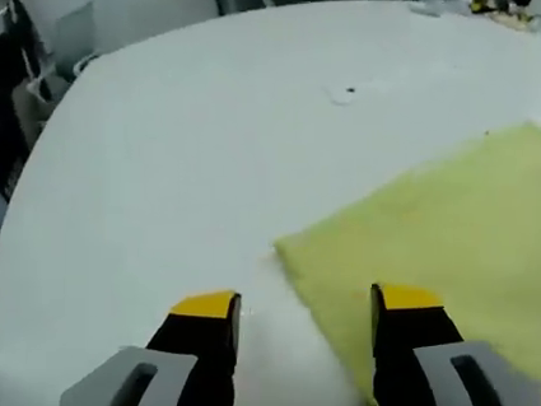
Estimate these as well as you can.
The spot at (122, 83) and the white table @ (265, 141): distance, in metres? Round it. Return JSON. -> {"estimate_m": 0.36}
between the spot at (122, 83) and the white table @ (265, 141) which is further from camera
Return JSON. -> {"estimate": "spot at (122, 83)"}
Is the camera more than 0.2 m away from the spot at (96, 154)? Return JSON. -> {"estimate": true}
